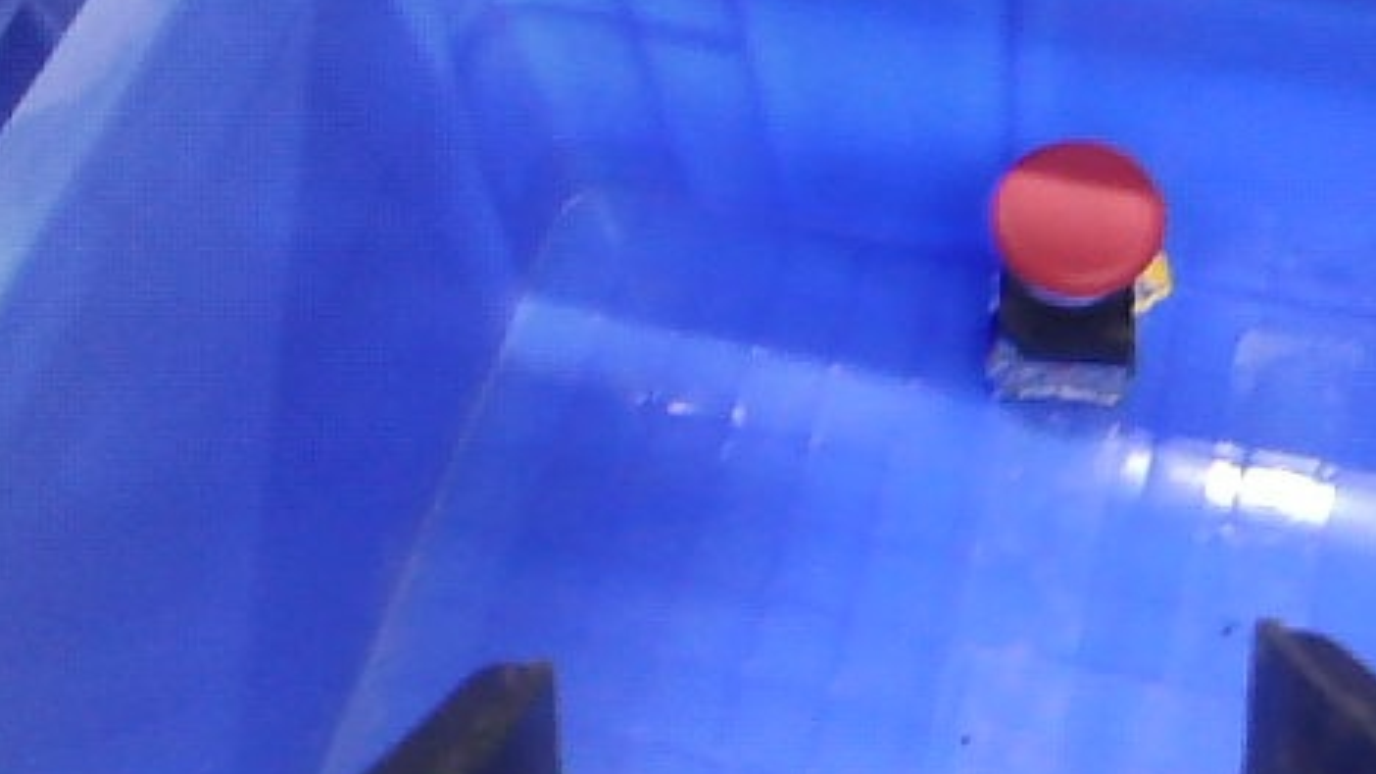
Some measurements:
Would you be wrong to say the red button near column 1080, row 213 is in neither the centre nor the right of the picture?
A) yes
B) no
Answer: A) yes
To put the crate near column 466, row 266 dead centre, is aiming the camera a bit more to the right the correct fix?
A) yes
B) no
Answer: B) no
